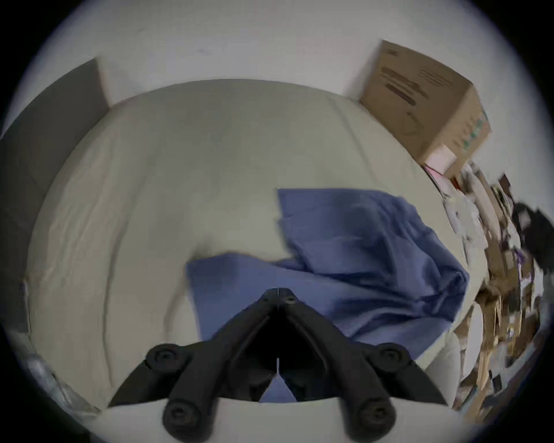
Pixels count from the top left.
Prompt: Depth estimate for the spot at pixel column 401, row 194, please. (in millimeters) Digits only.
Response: 333

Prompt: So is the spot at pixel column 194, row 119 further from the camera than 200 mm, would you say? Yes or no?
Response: yes

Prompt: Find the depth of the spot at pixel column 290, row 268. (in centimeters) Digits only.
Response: 20.6

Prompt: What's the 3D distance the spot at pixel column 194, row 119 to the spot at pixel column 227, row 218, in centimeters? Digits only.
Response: 31.4

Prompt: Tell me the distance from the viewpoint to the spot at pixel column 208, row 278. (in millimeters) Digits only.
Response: 178

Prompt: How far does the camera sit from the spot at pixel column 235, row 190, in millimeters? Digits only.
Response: 247

